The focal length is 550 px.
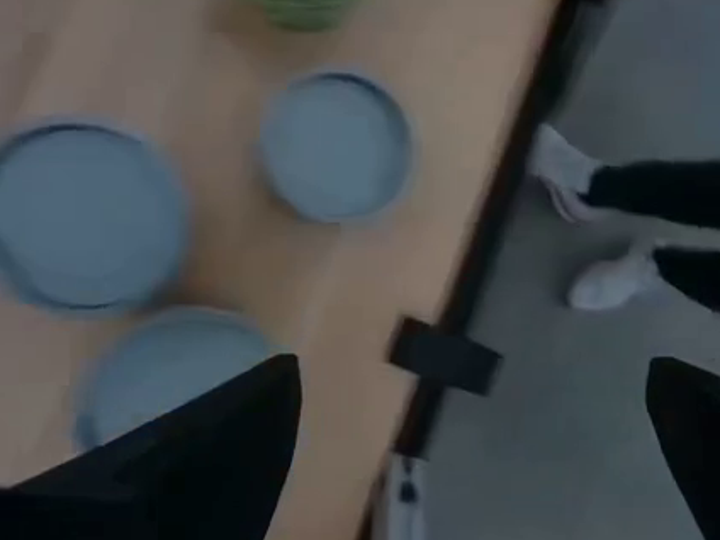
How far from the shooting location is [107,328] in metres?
0.25

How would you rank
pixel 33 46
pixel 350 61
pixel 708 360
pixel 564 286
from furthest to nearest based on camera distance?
1. pixel 708 360
2. pixel 564 286
3. pixel 350 61
4. pixel 33 46

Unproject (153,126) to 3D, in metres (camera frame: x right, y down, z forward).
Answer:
(-0.086, -0.061, 0.248)

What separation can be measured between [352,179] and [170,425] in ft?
0.59

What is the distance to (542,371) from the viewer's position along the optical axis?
126.2 cm

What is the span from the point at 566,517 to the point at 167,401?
1.42 meters

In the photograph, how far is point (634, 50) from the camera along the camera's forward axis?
1.18 m

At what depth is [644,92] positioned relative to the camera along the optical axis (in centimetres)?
119.4

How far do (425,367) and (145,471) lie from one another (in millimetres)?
230

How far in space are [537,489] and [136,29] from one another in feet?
4.40

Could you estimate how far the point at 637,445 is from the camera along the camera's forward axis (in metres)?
1.36

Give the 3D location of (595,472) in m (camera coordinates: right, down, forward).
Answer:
(0.607, 0.526, 1.336)

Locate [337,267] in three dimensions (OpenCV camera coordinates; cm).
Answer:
(-1.0, -0.1, 27.4)

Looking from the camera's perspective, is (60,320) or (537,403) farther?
(537,403)

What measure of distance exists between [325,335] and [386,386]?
43 millimetres

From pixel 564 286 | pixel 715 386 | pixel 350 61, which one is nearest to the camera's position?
pixel 715 386

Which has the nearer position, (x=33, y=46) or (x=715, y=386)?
(x=715, y=386)

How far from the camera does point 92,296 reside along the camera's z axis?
199 mm

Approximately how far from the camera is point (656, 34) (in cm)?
119.2

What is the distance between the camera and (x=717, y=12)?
1231 mm

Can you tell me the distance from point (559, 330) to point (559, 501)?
1.475 feet

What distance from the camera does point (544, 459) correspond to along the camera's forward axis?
4.238ft
